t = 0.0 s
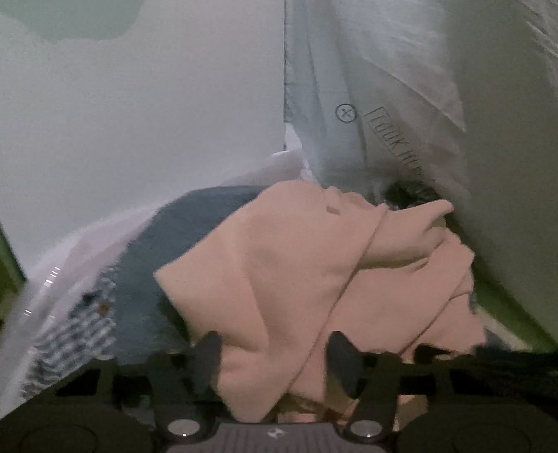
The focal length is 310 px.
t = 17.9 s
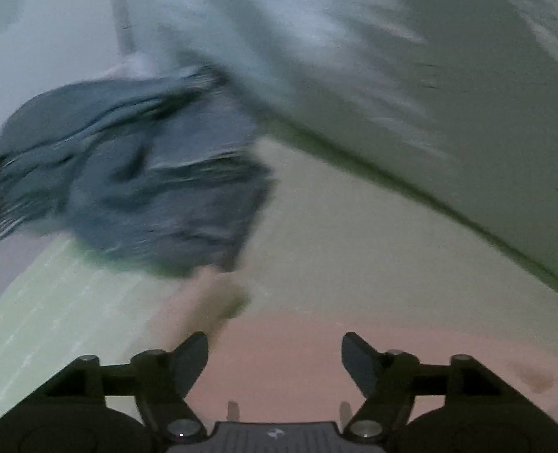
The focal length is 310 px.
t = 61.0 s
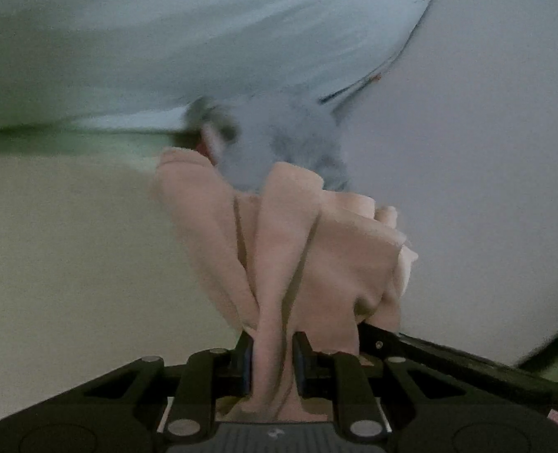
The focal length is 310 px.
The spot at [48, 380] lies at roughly 161 millimeters from the camera.
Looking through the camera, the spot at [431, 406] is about 57 millimeters away.
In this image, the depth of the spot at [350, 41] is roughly 491 millimeters.
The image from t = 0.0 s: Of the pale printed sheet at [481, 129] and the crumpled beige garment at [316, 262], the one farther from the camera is the pale printed sheet.
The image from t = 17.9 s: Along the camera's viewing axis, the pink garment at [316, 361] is 221 millimeters out.
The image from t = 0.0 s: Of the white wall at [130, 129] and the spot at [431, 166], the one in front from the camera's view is the white wall at [130, 129].
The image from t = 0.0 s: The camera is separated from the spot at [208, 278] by 163 millimeters.
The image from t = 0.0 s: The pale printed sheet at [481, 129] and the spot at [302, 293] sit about 247 millimeters from each other.
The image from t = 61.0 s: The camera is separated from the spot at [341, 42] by 487 millimeters.
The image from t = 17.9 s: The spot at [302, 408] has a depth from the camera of 194 millimeters.
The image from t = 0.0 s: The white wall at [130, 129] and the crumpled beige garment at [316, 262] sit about 202 millimeters from each other.
